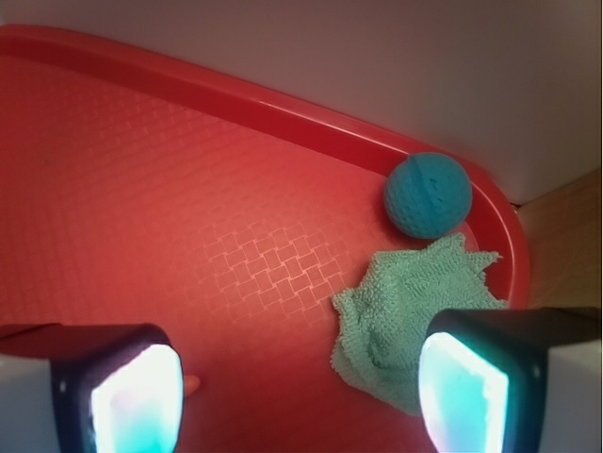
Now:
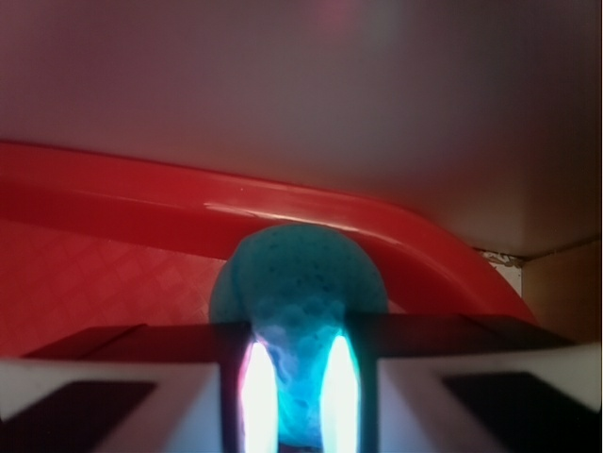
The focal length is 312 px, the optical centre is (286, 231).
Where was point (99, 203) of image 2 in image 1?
[329, 132]
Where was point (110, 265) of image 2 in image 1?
[321, 164]
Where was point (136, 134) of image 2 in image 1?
[359, 104]
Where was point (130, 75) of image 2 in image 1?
[379, 81]
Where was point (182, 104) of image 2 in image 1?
[392, 96]
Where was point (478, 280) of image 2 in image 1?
[495, 197]
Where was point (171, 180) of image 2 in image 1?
[366, 128]
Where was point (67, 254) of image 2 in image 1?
[298, 155]
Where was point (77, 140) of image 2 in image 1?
[324, 100]
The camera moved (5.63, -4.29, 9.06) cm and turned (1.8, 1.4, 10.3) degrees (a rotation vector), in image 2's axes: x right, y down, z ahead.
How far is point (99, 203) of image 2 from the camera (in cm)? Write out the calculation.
Match in image 1: (329, 132)
Lens distortion: small
With the camera's turn undone = (329, 132) rotated by (-1.8, -1.4, -10.3) degrees = (304, 138)
Disparity in x = 304 - 99 = 205 px
Pixels from centre = 304 - 286 = 18 px
Depth = (focal length * move right - pixels from centre * move ahead) / disparity = (312 * 5.63 - 18 * 9.06) / 205 = (1756.56 - 163.08) / 205 = 1593.48 / 205 = 7.8 cm
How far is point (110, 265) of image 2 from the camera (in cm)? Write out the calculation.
Match in image 1: (321, 164)
Lens distortion: small
With the camera's turn undone = (321, 164) rotated by (-1.8, -1.4, -10.3) degrees = (302, 170)
Disparity in x = 302 - 110 = 192 px
Pixels from centre = 302 - 286 = 16 px
Depth = (focal length * move right - pixels from centre * move ahead) / disparity = (312 * 5.63 - 16 * 9.06) / 192 = (1756.56 - 144.96) / 192 = 1611.6 / 192 = 8.4 cm
